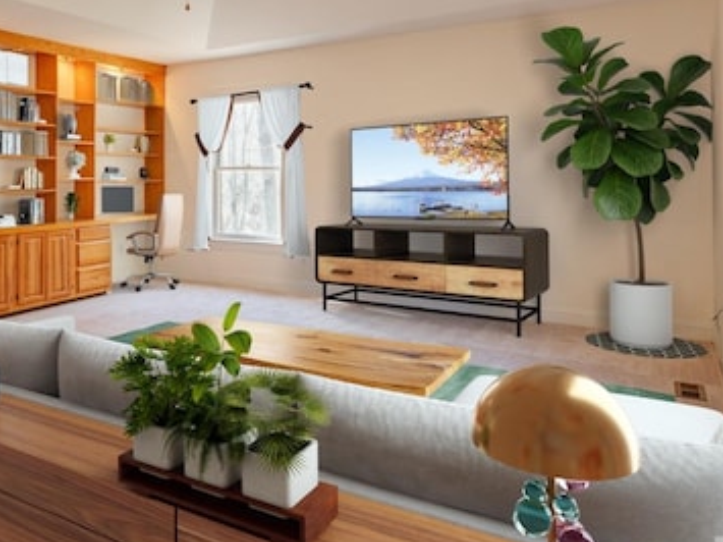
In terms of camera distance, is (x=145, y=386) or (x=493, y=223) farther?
(x=493, y=223)

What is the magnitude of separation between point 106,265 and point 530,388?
626 cm

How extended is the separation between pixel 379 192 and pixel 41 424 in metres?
4.70

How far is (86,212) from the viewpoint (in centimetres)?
637

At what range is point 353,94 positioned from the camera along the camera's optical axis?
20.3 feet

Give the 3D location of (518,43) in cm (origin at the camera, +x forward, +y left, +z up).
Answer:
(545, -131, 196)

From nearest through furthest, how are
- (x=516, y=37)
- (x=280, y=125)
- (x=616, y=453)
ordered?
(x=616, y=453), (x=516, y=37), (x=280, y=125)

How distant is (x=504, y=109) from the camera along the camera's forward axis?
554cm

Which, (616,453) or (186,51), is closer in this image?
(616,453)

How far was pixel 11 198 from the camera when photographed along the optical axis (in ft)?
18.8

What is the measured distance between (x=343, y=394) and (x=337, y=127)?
5.20 metres

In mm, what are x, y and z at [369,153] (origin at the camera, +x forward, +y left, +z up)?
(6004, -55, 1137)

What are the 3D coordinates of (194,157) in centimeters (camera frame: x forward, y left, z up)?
(715, 200, 135)

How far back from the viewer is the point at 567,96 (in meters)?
5.37

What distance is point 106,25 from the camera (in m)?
5.10

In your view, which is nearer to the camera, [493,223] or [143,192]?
[493,223]

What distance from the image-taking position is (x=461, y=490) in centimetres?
127

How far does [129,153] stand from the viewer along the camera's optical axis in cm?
691

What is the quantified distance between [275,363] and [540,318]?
3234 mm

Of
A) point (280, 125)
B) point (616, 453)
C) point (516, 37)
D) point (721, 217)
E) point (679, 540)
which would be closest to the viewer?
point (616, 453)

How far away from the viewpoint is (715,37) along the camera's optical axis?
4723mm

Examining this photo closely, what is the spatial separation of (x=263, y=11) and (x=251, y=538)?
549cm

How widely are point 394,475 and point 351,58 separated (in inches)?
214
